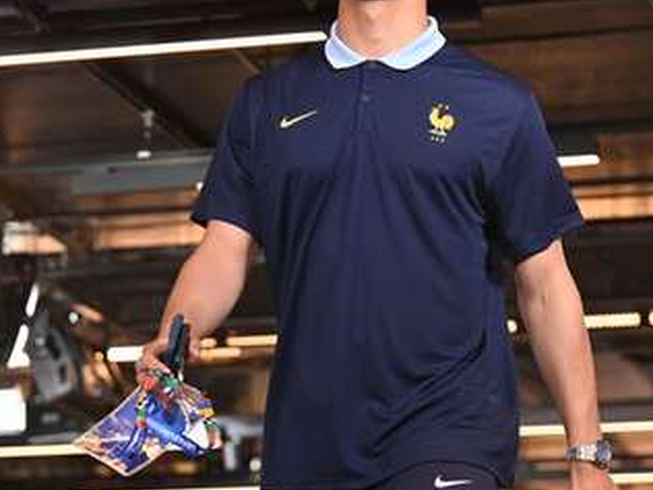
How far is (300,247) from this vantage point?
340cm

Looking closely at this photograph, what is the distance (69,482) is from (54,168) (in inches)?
277

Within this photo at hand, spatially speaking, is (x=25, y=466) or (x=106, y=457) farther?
(x=25, y=466)

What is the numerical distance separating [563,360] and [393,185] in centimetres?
31

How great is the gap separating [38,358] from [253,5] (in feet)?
12.4

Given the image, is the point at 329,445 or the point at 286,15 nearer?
the point at 329,445

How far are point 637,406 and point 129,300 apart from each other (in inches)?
114

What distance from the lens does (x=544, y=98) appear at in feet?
35.3

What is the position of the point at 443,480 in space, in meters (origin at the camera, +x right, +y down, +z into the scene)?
(0.14, 0.28, 3.17)

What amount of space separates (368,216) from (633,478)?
13092 mm

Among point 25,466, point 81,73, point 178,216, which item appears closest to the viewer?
point 81,73

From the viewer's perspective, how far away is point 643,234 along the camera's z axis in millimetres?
11666

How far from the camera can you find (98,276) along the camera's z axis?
12365mm

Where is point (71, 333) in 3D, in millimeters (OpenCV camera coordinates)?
(-1208, 421, 12498)

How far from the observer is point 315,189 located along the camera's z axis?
3.41 m

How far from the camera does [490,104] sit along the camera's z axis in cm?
341

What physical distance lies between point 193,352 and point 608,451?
56 centimetres

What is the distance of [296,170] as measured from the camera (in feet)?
11.2

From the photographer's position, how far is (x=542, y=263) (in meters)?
3.42

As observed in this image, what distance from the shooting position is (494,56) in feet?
33.4

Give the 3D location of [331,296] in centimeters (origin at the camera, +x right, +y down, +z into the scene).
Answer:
(1, 7, 334)

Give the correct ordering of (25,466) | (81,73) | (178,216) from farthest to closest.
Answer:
(25,466), (178,216), (81,73)

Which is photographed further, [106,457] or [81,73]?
[81,73]
